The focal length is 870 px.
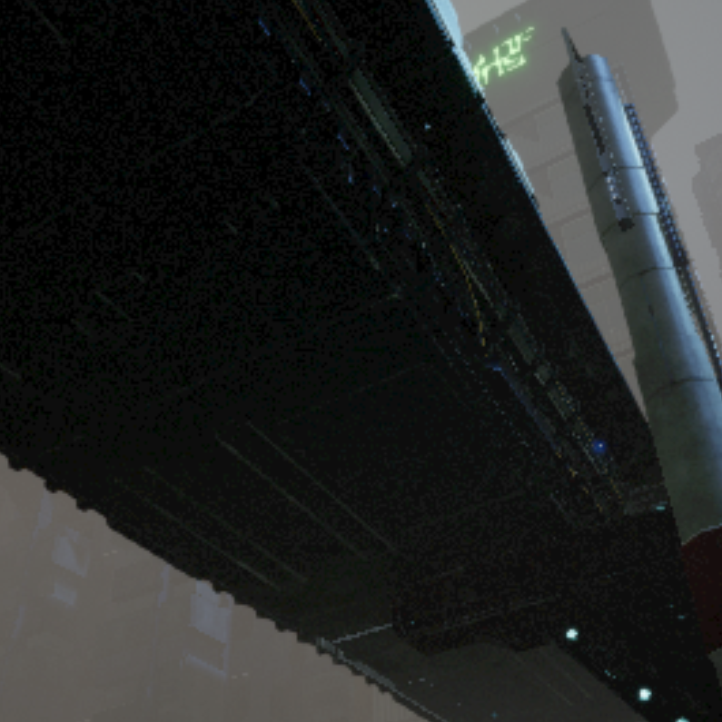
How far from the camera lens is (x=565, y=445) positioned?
345 inches

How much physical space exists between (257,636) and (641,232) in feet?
140

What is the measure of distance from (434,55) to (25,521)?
2554 inches

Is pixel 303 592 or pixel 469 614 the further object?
pixel 303 592

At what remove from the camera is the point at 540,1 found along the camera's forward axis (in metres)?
71.9

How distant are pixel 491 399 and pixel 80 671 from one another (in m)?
53.9

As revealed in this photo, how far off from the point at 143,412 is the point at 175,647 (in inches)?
1670

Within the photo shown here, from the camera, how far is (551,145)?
199 ft

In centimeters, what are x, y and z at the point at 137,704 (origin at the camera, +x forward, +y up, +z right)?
(4566, -1872, -1203)

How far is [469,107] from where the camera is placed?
22.3 ft

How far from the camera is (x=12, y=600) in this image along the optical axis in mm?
57965

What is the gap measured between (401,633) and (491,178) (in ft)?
17.5

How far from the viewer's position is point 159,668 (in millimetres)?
46374

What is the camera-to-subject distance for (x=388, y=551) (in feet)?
31.7

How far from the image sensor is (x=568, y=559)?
30.3ft

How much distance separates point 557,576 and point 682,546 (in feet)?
5.48

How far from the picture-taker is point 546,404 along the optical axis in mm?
8412

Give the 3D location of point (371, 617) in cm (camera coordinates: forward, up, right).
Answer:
(1085, -333, 15)

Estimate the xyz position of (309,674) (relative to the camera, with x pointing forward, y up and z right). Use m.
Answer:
(48.41, -18.24, -2.95)
